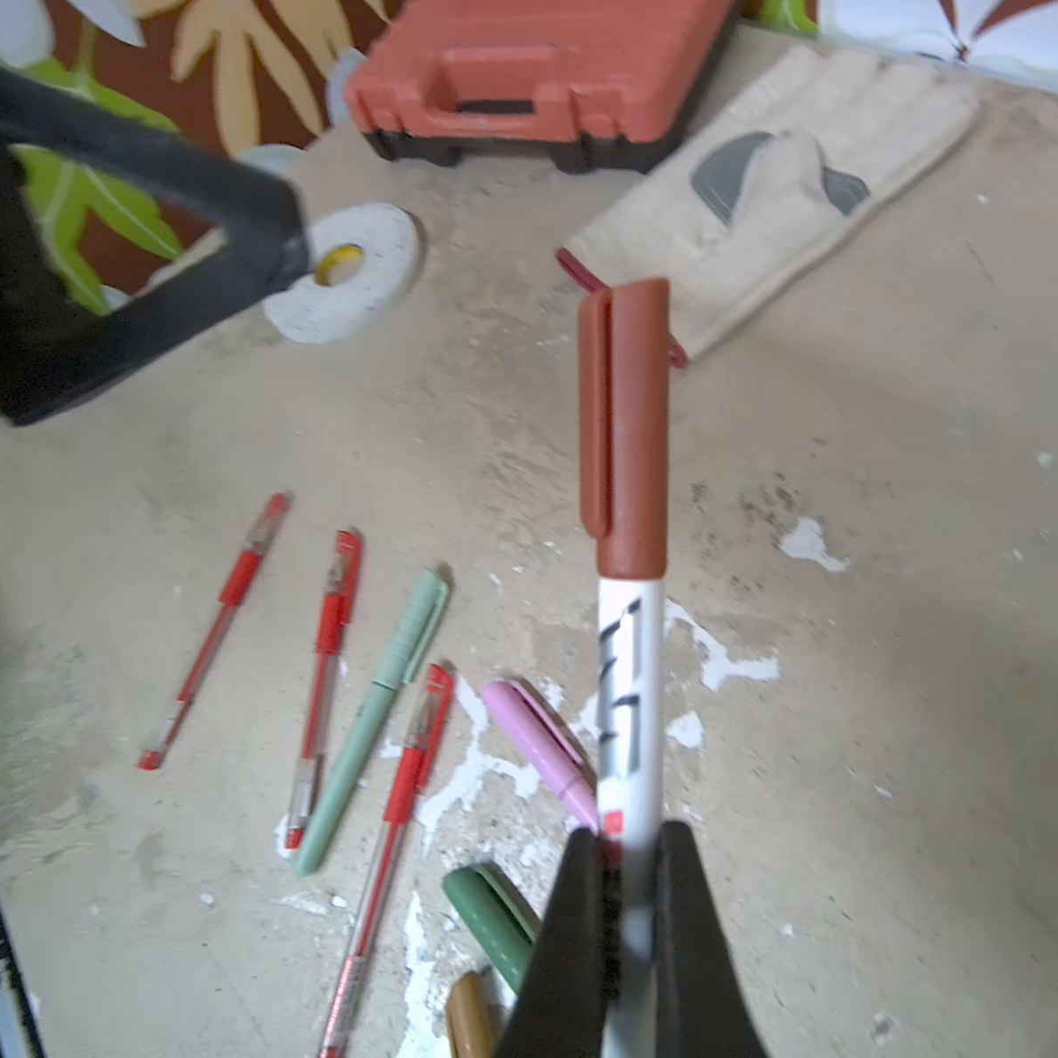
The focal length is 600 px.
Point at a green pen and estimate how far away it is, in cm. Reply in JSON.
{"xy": [408, 644], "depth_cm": 29.2}
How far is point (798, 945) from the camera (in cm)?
21.5
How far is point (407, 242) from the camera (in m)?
0.429
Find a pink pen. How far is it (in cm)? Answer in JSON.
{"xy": [549, 747], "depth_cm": 25.5}
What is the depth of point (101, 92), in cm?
45.9
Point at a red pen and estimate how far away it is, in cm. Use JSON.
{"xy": [344, 575], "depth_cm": 32.3}
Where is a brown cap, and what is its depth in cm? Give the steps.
Position in the image: (626, 314)
Endpoints: (581, 429), (667, 429)
Apparent size = 667 - 581 = 86 px
Physical size ≈ 1.3 cm
Distance = focal length * physical size / apparent size = 600 * 1.3 / 86 = 9.1 cm
